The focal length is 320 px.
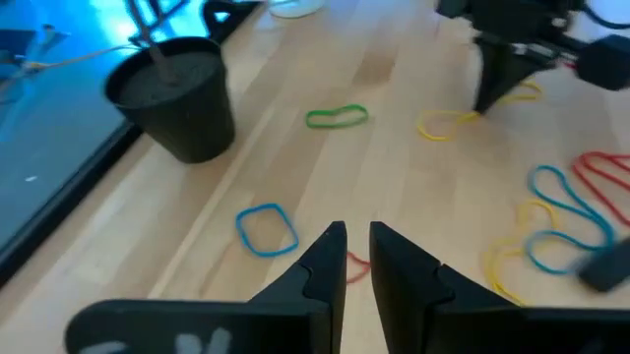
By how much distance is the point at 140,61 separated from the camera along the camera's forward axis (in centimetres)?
34.3

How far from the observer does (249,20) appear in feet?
1.879

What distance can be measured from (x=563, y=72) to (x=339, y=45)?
294 mm

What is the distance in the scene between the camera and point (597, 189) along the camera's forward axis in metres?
0.281

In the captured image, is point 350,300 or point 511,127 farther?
point 511,127

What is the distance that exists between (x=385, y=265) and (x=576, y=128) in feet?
1.171

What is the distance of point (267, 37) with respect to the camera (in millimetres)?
527

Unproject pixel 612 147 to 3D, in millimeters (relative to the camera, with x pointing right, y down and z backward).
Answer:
(287, -32, -307)

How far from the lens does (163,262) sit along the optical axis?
0.291 m

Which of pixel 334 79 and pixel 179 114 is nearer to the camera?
pixel 179 114

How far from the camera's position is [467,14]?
0.318 m

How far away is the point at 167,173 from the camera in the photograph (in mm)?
361

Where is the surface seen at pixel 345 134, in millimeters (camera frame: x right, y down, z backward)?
(31, -53, -365)

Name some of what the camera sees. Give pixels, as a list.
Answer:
- blue band (266, 229)
- green band (336, 117)

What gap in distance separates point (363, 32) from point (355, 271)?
0.388 meters

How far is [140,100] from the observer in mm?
314

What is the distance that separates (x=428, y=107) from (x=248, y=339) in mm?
380

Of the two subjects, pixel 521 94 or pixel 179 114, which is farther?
pixel 521 94
